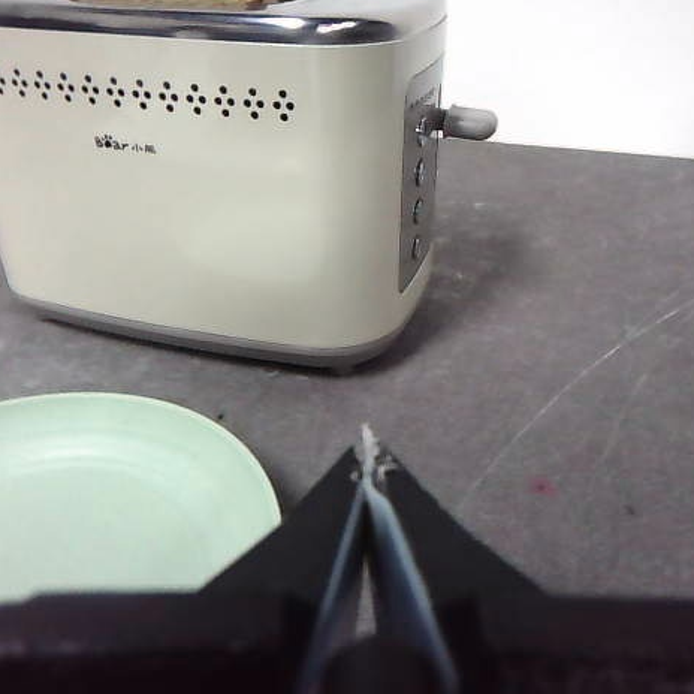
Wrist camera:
In terms of the image's left and right, which way does the plate @ x=75, y=491 go to reach the toaster?
=> right
Moving the toaster toward the plate @ x=75, y=491: up or down, as seen in the picture?
=> down
Along the gripper's pointing axis, does a displacement of 30 centimetres bring the fingertips beyond the plane level with the toaster? Answer yes or no.
=> yes
